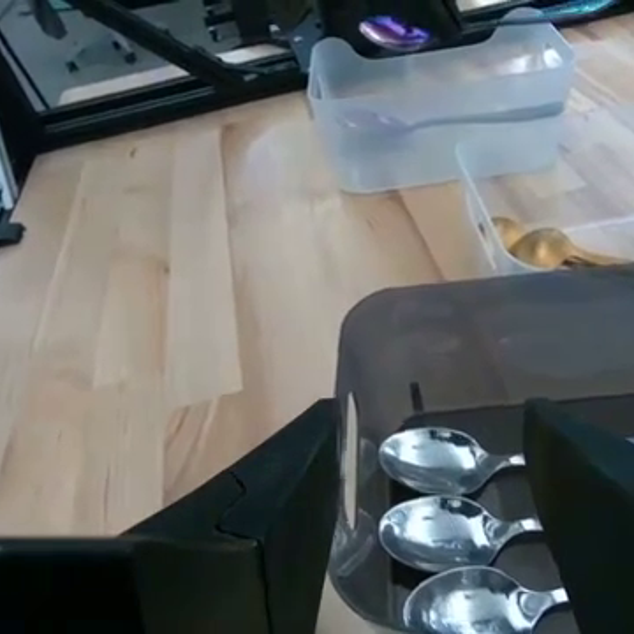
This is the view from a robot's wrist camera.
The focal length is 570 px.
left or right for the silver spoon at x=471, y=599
Right

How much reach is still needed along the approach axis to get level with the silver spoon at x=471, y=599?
Approx. 69 millimeters

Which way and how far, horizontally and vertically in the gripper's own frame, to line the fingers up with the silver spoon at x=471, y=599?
21 millimeters right, then 119 millimeters down

